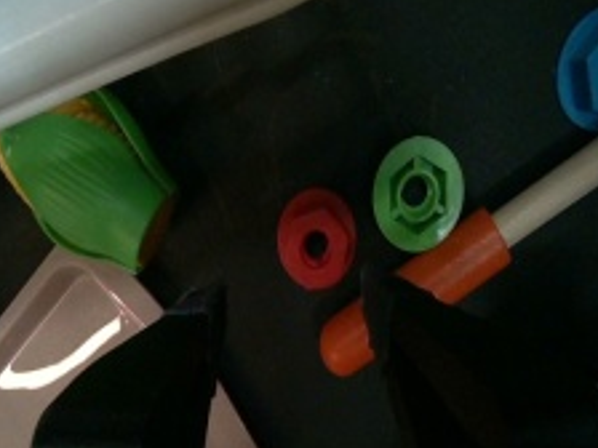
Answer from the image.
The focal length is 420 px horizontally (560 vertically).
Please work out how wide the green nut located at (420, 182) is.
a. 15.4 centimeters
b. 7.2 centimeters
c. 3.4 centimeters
c
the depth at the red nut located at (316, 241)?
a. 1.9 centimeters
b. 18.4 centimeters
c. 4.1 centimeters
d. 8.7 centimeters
b
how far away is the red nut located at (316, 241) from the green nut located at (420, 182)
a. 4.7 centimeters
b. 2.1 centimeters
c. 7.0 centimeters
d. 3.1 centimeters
a
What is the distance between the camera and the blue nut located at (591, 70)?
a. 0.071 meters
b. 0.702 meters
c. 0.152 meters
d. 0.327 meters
c
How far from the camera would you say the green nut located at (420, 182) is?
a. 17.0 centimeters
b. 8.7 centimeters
a
